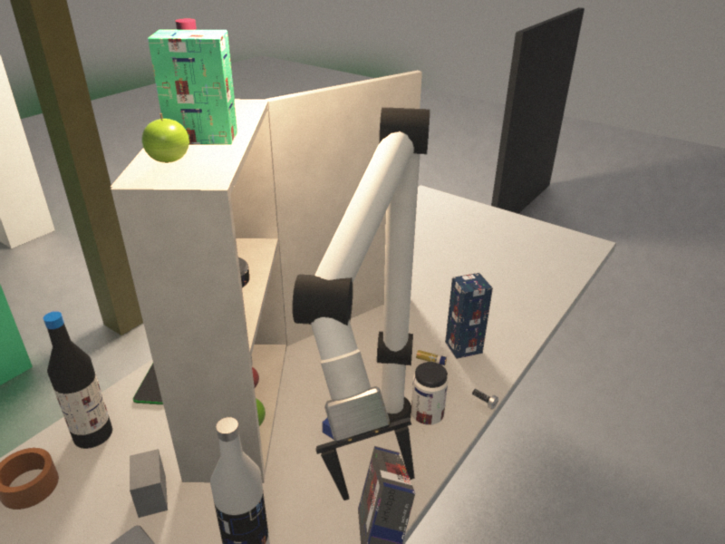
nearer the camera? the battery @ [431, 357] or the point at [332, 448]
the point at [332, 448]

I'd like the distance from the camera to the bottle @ [237, 490].
about 0.867 m

The box @ [468, 315] — depth?
about 1.345 m

Give the depth of the point at [621, 350] relative to the camera.
about 2.539 m

Am I right that the point at [146, 459] is closer to the camera than the point at [309, 267], or not?
yes

